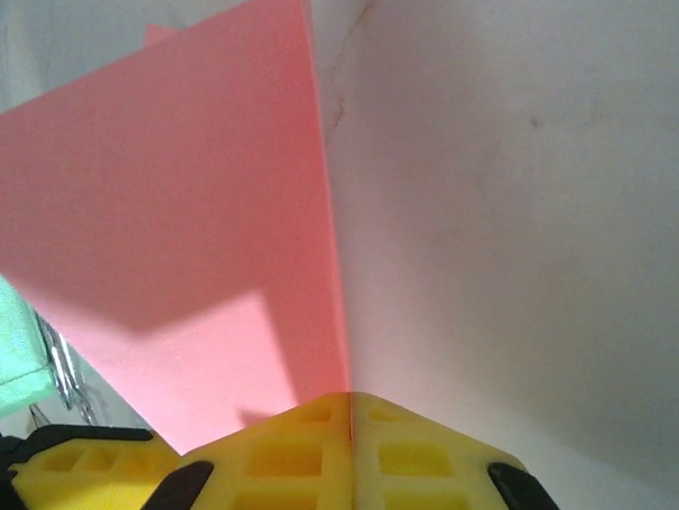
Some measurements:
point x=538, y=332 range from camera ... 8.3 centimeters
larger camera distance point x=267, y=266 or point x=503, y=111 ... point x=267, y=266
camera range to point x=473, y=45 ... 7.5 centimeters
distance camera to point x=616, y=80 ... 6.3 centimeters
